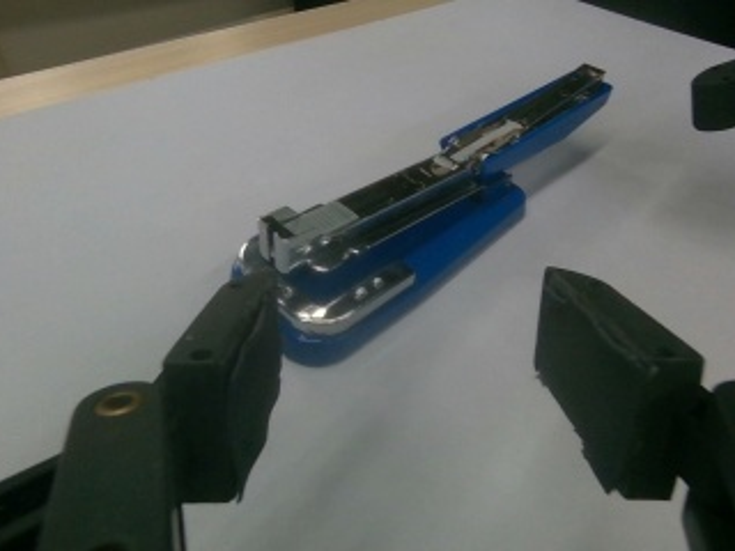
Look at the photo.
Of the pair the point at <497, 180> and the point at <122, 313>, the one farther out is the point at <497, 180>.
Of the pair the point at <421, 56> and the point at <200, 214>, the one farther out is the point at <421, 56>.
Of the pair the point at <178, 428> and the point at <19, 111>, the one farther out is the point at <19, 111>.
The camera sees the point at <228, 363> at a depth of 7.3 centimetres.
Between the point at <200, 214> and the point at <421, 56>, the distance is 21.8 centimetres.
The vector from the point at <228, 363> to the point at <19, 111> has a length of 32.9 centimetres.
